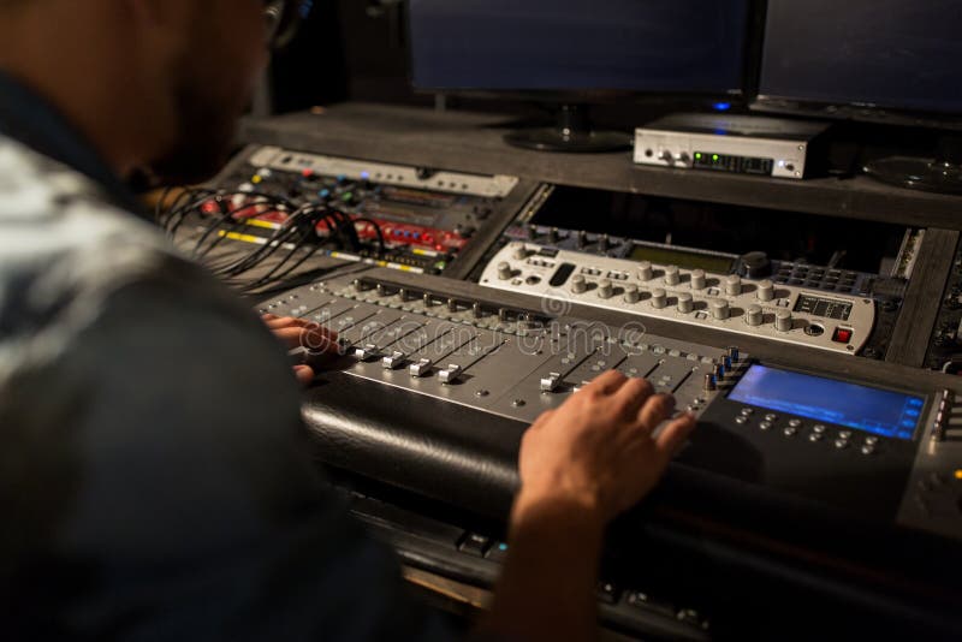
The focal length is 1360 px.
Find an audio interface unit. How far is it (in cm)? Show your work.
Pixel: (684, 293)
Edges: (490, 265), (872, 326)
Span in the image = sqrt((872 - 490)^2 + (326 - 265)^2) = 387 px
Real span ≈ 47.7 cm
Distance from the camera = focal length * real span / span in the image = 1360 * 47.7 / 387 = 167.6 cm
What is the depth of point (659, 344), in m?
1.59
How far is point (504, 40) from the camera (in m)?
1.95
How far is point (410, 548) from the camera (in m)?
1.48
